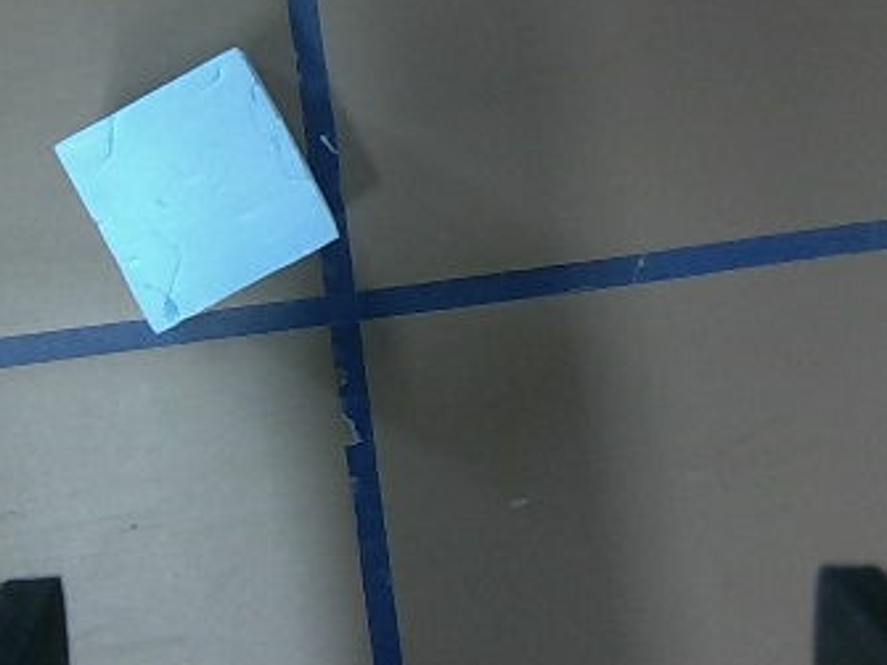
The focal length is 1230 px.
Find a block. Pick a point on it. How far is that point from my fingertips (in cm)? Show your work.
Where the fingertips would meet: at (433, 599), depth ≈ 16.0 cm
Block: at (199, 192), depth ≈ 34.6 cm
Forward = object depth - fingertip depth = 34.6 - 16.0 = 18.6 cm
Right of the fingertips ≈ -5.1 cm
Down from the fingertips ≈ -4.8 cm
Distance = √(forward² + right² + down²) = √(18.6² + (-5.1)² + (-4.8)²) = 19.9 cm
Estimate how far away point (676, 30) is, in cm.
40.5
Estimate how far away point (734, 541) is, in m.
0.42
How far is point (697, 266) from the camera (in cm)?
41.1
